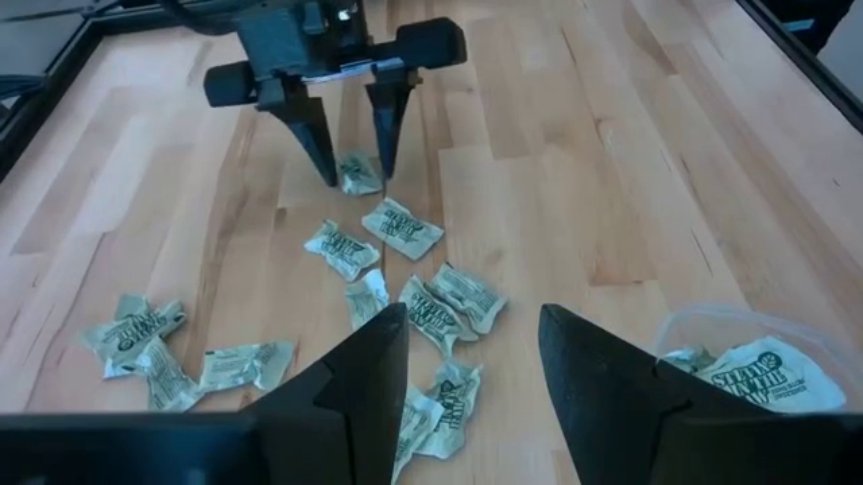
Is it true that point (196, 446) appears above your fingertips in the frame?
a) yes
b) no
b

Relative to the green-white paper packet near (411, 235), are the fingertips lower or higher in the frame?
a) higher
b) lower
b

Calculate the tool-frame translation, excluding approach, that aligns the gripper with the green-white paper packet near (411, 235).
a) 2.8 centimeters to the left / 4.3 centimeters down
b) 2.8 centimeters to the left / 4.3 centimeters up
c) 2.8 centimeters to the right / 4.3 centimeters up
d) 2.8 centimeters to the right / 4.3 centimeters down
a

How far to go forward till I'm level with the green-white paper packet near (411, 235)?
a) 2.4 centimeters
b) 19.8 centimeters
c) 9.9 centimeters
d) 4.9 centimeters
b

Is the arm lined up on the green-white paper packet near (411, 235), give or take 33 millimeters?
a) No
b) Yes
a

